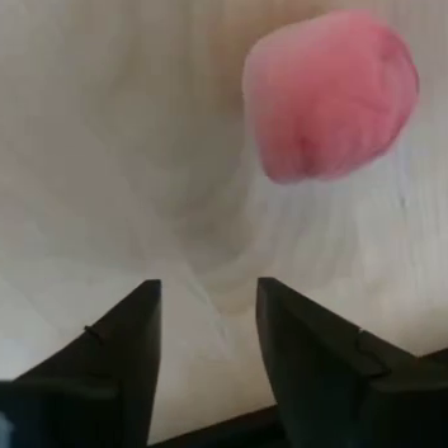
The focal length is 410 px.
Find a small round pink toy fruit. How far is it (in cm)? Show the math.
Position in the image: (331, 86)
Edge pixels: (306, 21), (355, 167)
Size in pixels = √((355 - 306)² + (167 - 21)²) = 154 px
Real size ≈ 2.7 cm
Distance = focal length · real size / size in pixels = 410 · 2.7 / 154 = 7.2 cm
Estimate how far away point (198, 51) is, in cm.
8.5
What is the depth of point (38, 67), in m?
0.082
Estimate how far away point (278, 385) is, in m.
0.088
